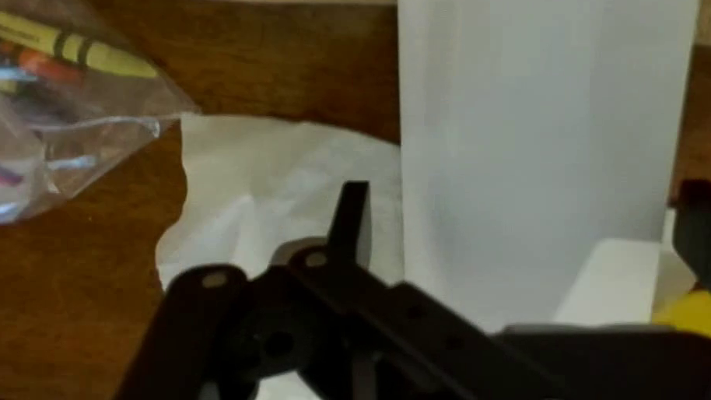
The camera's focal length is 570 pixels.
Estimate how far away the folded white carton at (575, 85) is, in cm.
15.1
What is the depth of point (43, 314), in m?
0.202
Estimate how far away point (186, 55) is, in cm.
17.8
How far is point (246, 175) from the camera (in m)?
0.185
